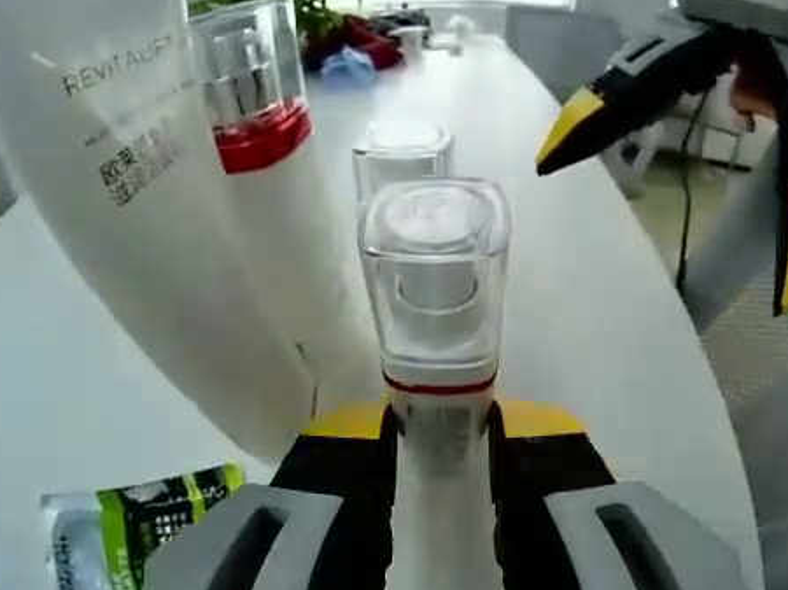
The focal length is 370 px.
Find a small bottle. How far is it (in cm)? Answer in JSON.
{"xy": [435, 233], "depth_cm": 6.9}
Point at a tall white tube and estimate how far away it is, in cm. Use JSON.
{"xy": [158, 263], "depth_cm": 5.7}
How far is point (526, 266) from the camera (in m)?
0.24
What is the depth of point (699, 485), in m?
0.11
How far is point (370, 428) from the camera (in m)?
0.09
